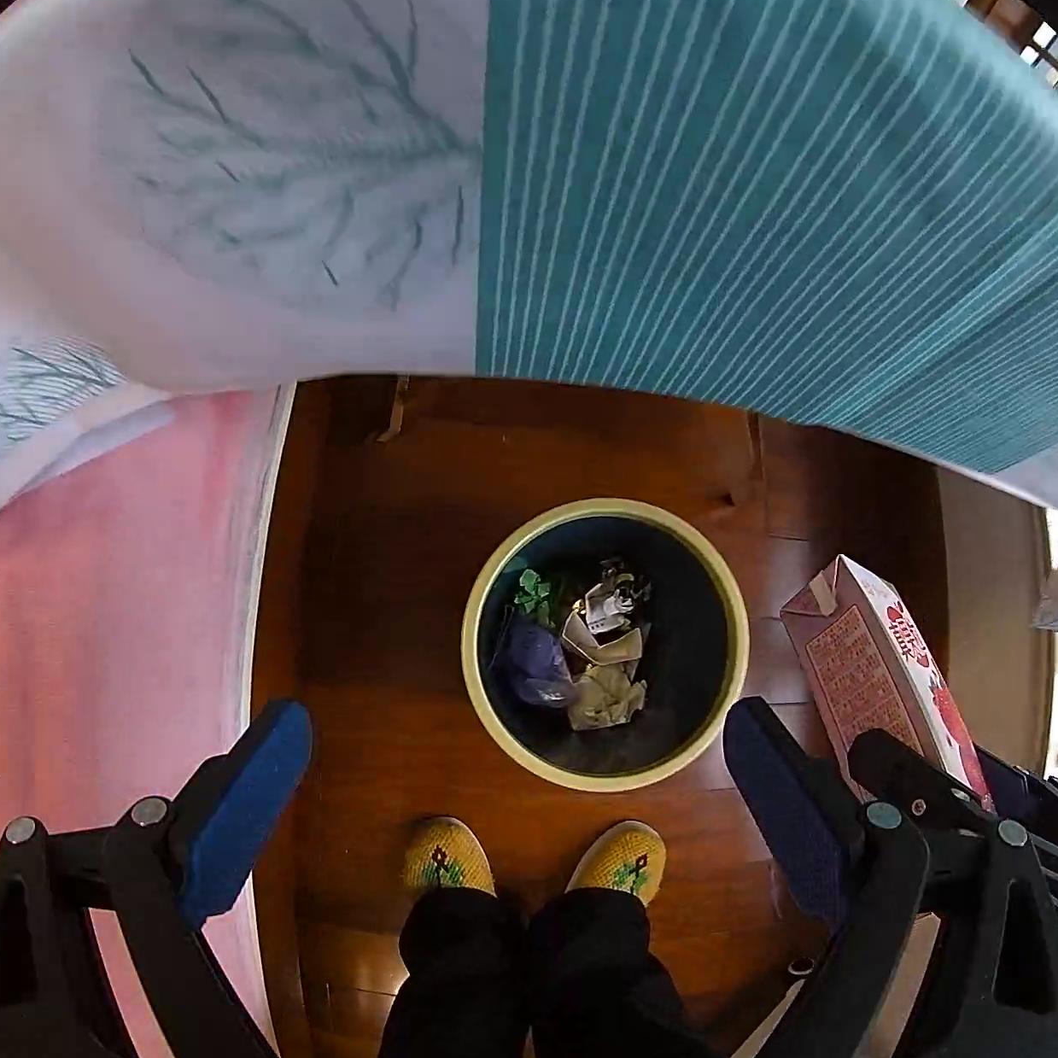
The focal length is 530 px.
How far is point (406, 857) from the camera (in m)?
0.570
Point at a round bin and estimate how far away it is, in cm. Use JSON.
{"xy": [695, 657], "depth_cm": 50.5}
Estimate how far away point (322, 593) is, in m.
0.642
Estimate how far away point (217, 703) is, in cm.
29.3
